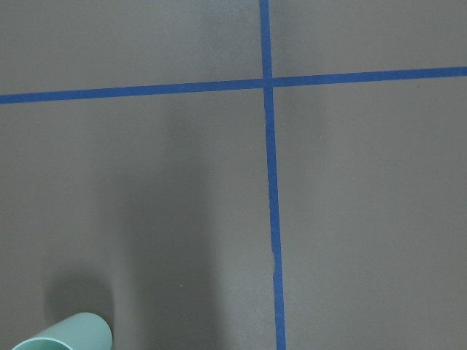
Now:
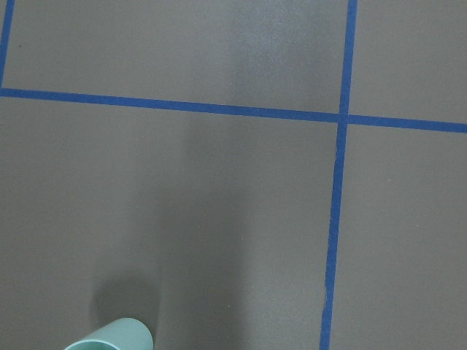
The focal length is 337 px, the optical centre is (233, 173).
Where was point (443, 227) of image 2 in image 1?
[378, 175]
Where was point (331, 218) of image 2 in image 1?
[270, 183]
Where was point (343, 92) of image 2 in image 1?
[264, 56]
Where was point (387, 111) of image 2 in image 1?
[310, 69]
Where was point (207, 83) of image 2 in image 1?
[127, 66]
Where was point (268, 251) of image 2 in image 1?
[212, 225]
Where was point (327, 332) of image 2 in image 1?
[281, 294]
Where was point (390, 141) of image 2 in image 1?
[317, 98]
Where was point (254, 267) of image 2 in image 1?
[201, 244]
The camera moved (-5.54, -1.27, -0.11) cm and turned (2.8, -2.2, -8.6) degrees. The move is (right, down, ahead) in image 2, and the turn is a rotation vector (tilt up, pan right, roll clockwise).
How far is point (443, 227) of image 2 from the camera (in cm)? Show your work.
In image 1: (378, 175)
Lens distortion: small
Without the rotation = (378, 175) rotated by (-2.8, 2.2, 8.6) degrees = (391, 215)
Disparity in x = 391 - 443 = -52 px
Pixels from centre = 391 - 233 = 158 px
Depth = (focal length * move right - pixels from centre * move ahead) / disparity = (337 * (-5.54) - 158 * (-0.11)) / (-52) = (-1866.98 - (-17.38)) / (-52) = -1849.6 / (-52) = 35.6 cm
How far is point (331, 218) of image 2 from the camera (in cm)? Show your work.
In image 1: (270, 183)
Lens distortion: small
Without the rotation = (270, 183) rotated by (-2.8, 2.2, 8.6) degrees = (280, 206)
Disparity in x = 280 - 331 = -51 px
Pixels from centre = 280 - 233 = 47 px
Depth = (focal length * move right - pixels from centre * move ahead) / disparity = (337 * (-5.54) - 47 * (-0.11)) / (-51) = (-1866.98 - (-5.17)) / (-51) = -1861.81 / (-51) = 36.5 cm
